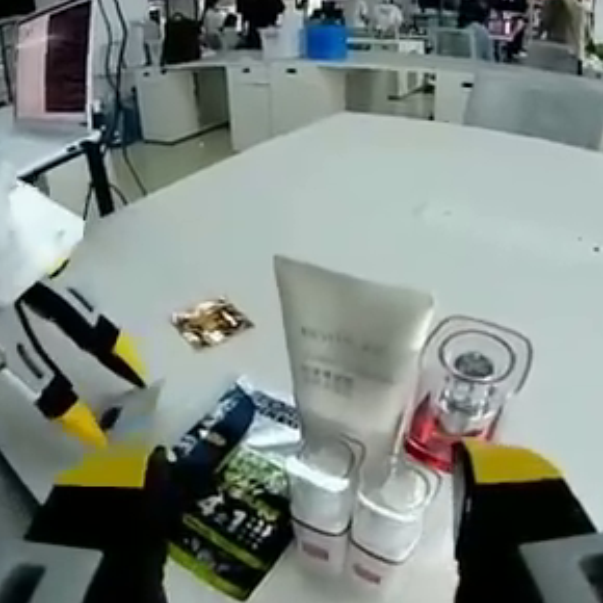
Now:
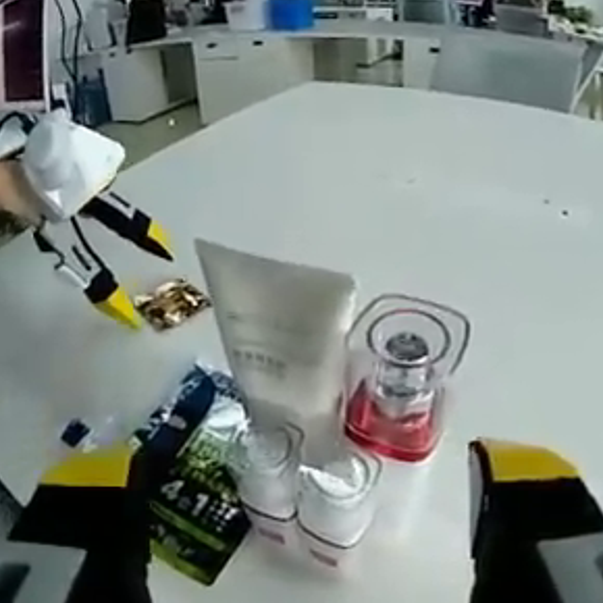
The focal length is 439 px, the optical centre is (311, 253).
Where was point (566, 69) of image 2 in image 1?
[596, 106]
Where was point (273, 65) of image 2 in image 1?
[306, 93]
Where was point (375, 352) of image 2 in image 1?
[447, 368]
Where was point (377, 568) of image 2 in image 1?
[417, 585]
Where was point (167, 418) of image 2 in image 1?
[205, 435]
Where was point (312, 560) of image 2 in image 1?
[354, 577]
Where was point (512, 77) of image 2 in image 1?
[544, 114]
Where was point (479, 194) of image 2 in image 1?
[513, 228]
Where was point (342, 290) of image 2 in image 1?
[419, 308]
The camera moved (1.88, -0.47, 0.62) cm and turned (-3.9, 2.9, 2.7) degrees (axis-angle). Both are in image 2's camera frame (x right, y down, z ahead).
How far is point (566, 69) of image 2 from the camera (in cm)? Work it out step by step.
Same point in image 1: (596, 106)
Lens distortion: too large to triangulate
Depth by eye ≈ 94.0 cm
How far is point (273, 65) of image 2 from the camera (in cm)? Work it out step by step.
Same point in image 1: (306, 93)
Lens distortion: too large to triangulate
Depth by eye ≈ 264.4 cm
